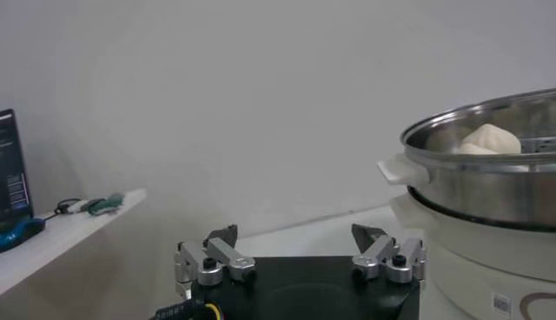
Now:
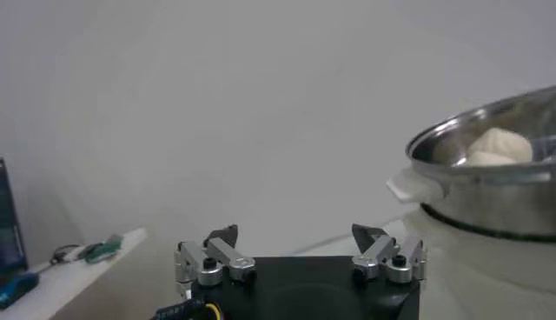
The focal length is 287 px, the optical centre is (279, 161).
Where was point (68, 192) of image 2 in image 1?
[73, 148]
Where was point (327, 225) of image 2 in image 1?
[320, 204]
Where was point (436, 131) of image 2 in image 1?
[433, 122]
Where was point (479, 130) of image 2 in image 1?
[475, 125]
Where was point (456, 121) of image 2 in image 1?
[453, 114]
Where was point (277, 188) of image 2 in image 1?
[275, 163]
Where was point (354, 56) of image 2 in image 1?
[364, 40]
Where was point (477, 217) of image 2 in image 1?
[457, 202]
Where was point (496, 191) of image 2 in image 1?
[477, 179]
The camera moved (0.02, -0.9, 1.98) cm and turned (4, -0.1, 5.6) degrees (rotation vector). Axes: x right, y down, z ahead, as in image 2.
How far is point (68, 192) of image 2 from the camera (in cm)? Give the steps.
Match in image 1: (73, 148)
Lens distortion: small
Corrected for the turn = (73, 148) rotated by (-4, 0.1, -5.6) degrees = (74, 188)
Parallax in x = 74 − 68 = 6 px, too small to triangulate
Depth ≈ 65.9 cm
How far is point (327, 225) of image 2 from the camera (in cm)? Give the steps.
Match in image 1: (320, 204)
Lens distortion: small
Corrected for the turn = (320, 204) rotated by (-4, 0.1, -5.6) degrees = (326, 220)
Parallax in y = 220 − 225 = -5 px, too small to triangulate
Depth ≈ 67.8 cm
